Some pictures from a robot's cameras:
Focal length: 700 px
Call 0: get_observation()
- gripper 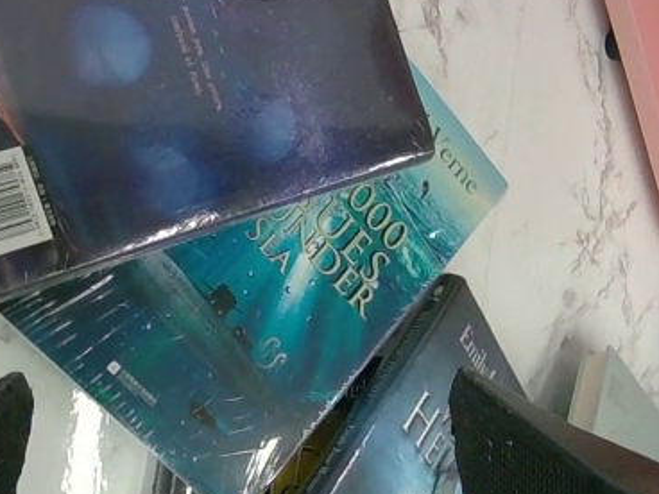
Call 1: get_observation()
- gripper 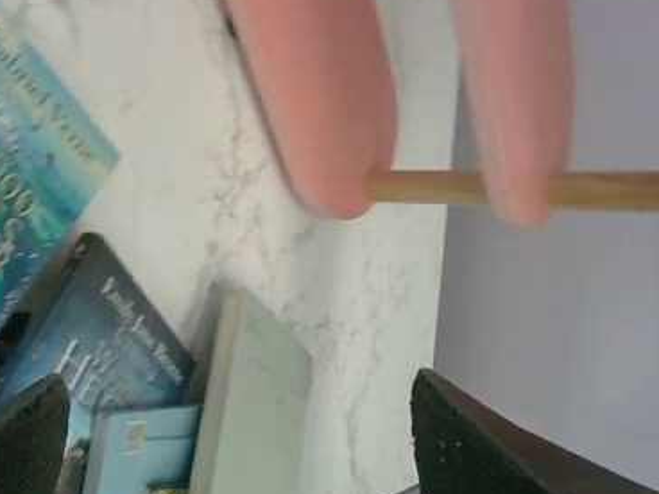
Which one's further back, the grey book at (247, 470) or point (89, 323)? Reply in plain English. Of the grey book at (247, 470) and point (89, 323), the more remote from the camera is the grey book at (247, 470).
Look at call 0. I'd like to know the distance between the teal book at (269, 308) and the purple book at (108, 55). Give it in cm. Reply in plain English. As the crow flies, the teal book at (269, 308) to the purple book at (108, 55) is 12.2 centimeters.
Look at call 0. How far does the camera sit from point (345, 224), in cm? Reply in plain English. Point (345, 224) sits 32.6 centimeters from the camera.
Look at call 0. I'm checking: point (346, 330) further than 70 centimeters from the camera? no
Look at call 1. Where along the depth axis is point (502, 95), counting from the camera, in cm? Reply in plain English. The depth at point (502, 95) is 47.5 centimeters.
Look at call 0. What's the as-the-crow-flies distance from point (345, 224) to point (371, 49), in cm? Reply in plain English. The actual distance between point (345, 224) and point (371, 49) is close to 7.7 centimeters.
